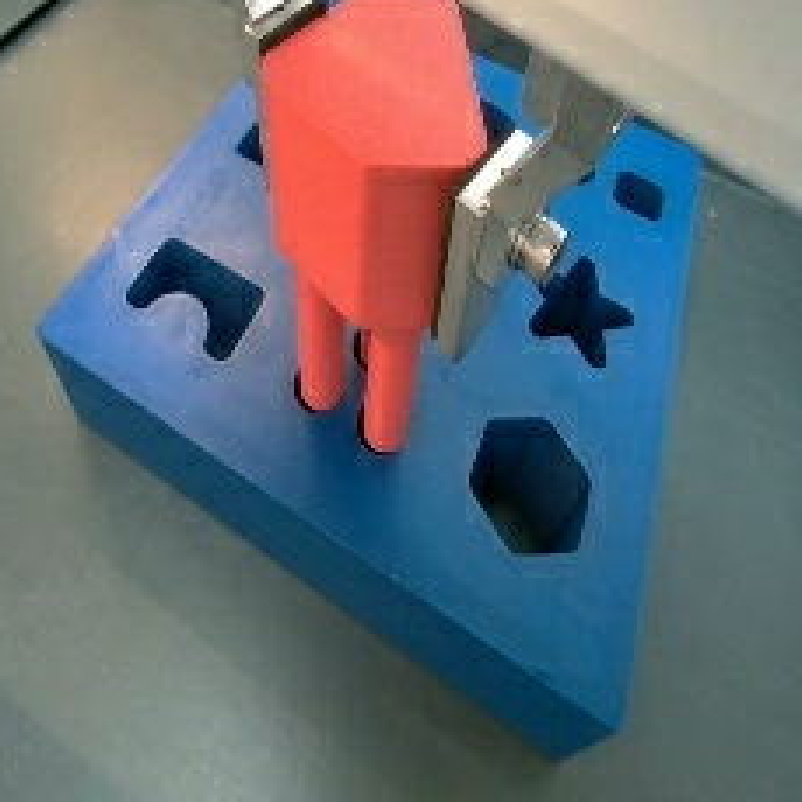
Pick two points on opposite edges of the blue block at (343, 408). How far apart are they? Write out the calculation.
True size: about 23.6 cm
Opposite edges: (59, 370), (659, 451)
Apparent size = sqrt((659 - 59)^2 + (451 - 370)^2) = 605 px
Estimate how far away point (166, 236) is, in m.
0.239
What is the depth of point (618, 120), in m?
0.092
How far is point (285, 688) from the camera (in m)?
0.206
